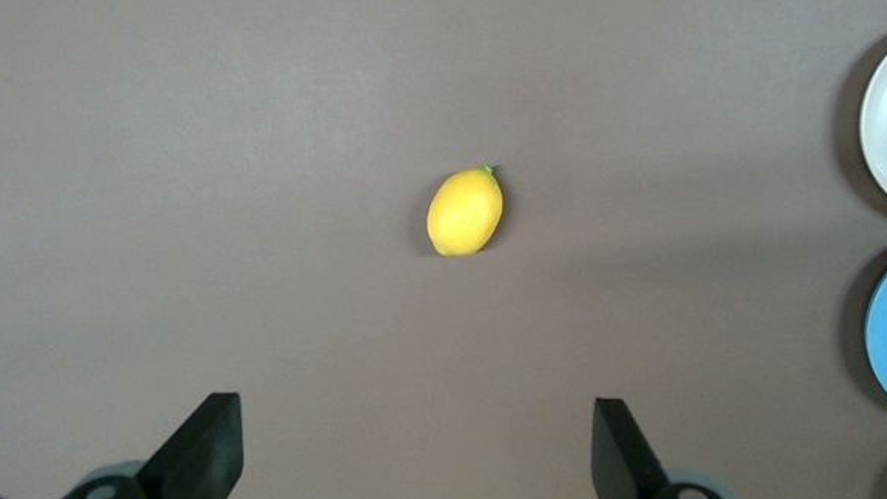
Relative to my gripper, is the lemon on the left or the right?
[A] left
[B] right
Answer:
[B] right
What's the depth to the lemon?
[A] 114.2cm
[B] 54.3cm
Answer:
[B] 54.3cm
To aim at the lemon, must I shift up or down in what my camera sees?
[A] down
[B] up
Answer:
[B] up
